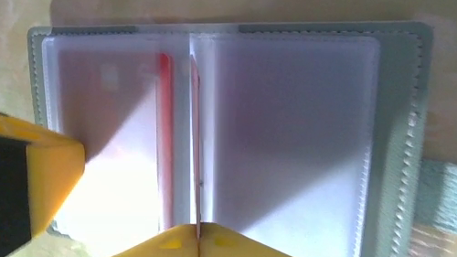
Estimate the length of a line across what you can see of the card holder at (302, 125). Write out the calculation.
Physical size ≈ 12.5 cm
Edge pixels: (86, 171), (415, 171)
Size in the image = 415 - 86 = 329 px
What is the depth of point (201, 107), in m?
0.12
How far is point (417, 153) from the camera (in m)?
0.10
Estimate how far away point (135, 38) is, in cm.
13.8
